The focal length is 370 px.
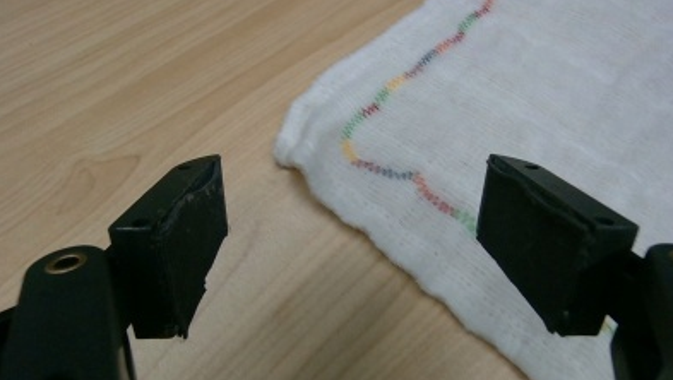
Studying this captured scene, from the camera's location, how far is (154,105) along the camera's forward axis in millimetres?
172

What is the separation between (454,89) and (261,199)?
105 mm

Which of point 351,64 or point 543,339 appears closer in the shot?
point 543,339

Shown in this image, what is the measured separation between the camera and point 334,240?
14.2 cm

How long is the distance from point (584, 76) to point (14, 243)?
0.26 m

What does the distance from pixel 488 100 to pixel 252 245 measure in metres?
0.13

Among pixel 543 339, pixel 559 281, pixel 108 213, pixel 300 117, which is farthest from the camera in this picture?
pixel 300 117

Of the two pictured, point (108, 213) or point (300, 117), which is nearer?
point (108, 213)

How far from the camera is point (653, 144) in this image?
0.16 m

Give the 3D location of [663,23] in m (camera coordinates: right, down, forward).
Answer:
(0.175, -0.089, 0.201)

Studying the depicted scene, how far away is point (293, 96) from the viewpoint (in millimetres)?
176

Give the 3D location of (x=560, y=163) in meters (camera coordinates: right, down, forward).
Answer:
(0.094, -0.011, 0.157)

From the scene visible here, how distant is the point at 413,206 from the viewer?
0.485ft

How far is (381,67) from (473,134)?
0.06m

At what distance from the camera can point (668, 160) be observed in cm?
15.9

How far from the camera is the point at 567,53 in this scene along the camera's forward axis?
0.624 feet

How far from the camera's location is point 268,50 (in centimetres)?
19.0

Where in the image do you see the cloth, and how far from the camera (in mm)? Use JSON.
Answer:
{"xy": [547, 112], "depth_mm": 171}
